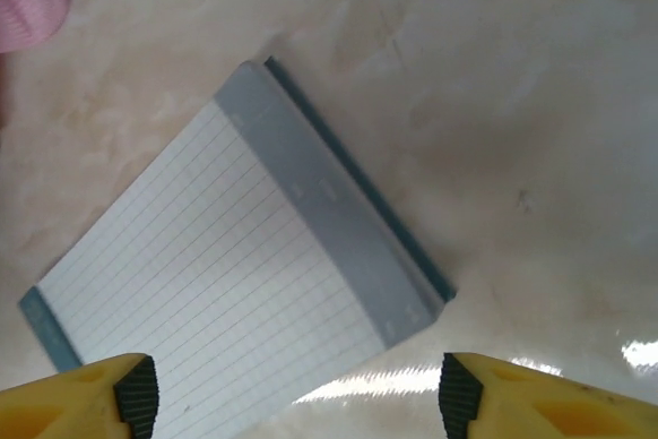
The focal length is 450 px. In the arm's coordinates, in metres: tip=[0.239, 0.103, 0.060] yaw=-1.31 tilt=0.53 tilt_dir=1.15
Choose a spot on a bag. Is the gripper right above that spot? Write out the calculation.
Bag: at (10, 16)
Going straight down, the gripper lands at: (365, 302)
Error right in the picture: about -0.147 m
Error up in the picture: about 0.101 m
Picture right, in the arm's axes = (cos(yaw), sin(yaw)) = (cos(-1.31), sin(-1.31)) = (0.258, -0.966)
Picture up, in the arm's axes = (-sin(yaw), cos(yaw)) = (0.966, 0.258)
Move = error right * picture right + error up * picture up = -0.147 * (0.258, -0.966) + 0.101 * (0.966, 0.258) = (0.060, 0.168) m
Target = tip + move = (0.239, 0.103) + (0.060, 0.168) = (0.299, 0.271) m
Length of the move = sqrt(0.060^2 + 0.168^2) = 0.178 m
Lined up (within 0.02 m)? 0.178 >= 0.02, so no
